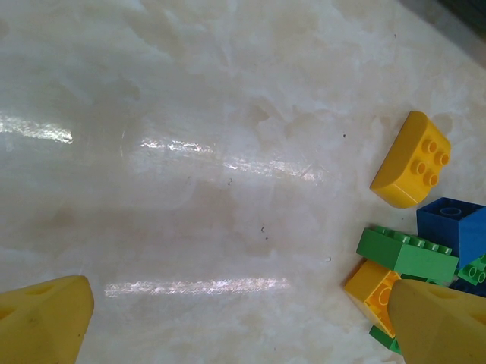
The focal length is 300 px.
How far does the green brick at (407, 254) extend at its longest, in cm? 6.9 cm
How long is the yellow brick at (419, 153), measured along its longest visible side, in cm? 5.9 cm
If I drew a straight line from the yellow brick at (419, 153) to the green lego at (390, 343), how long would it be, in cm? 14.0 cm
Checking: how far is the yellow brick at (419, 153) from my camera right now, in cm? 19.3 cm
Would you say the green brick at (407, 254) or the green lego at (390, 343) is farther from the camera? the green lego
